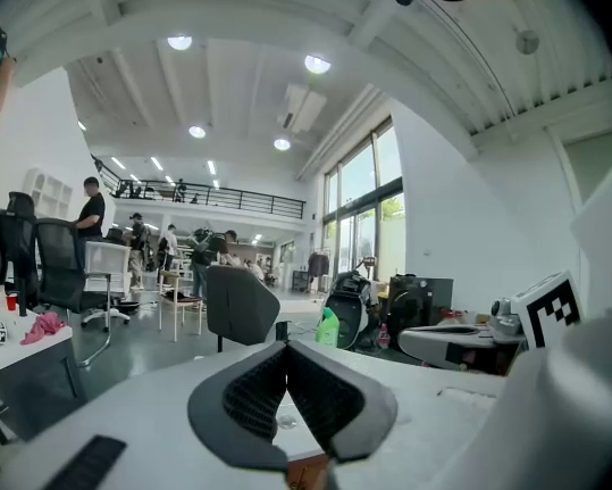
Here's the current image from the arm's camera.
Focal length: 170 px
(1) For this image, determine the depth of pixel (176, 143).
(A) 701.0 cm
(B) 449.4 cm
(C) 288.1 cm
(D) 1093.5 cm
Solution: B
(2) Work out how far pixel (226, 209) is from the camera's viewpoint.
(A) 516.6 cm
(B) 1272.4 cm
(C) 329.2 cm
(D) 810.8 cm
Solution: A
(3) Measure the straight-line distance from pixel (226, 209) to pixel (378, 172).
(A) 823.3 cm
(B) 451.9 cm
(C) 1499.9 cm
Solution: B
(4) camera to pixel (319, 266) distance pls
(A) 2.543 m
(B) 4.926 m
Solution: B
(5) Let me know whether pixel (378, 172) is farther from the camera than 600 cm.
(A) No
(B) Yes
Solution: A
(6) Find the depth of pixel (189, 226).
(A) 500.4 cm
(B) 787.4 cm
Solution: A
